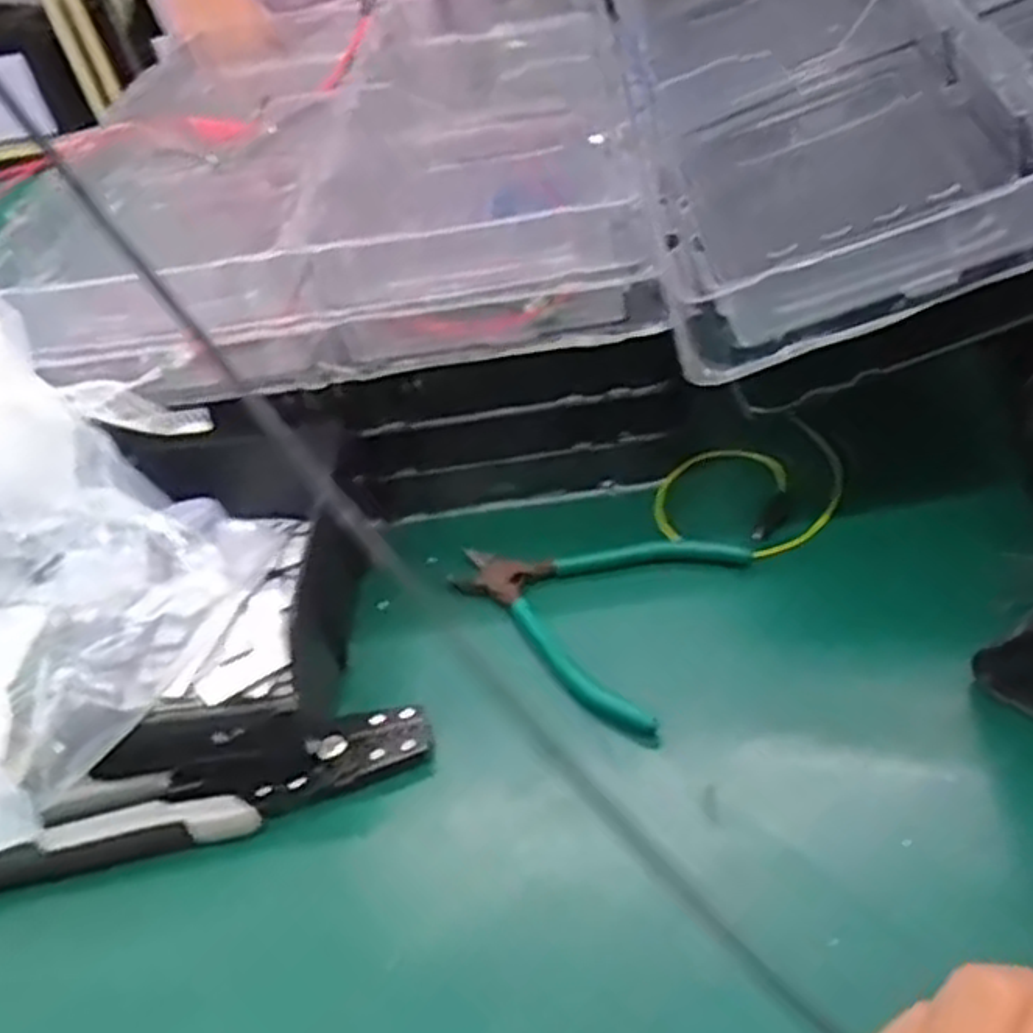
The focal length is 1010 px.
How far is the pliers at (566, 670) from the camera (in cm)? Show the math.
Edges: (466, 558), (756, 558)
Real span across the line of sight ≈ 14.6 cm
Apparent span = 756 − 466 = 290 px
Distance from the camera = focal length × real span ÷ apparent span = 1010 × 14.6 ÷ 290 = 50.8 cm
